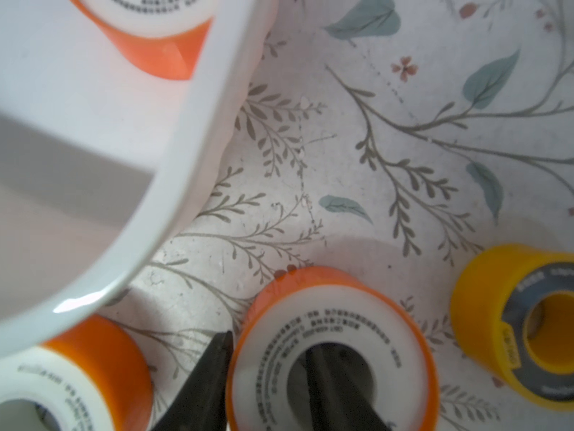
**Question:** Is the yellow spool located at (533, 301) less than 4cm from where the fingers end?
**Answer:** No

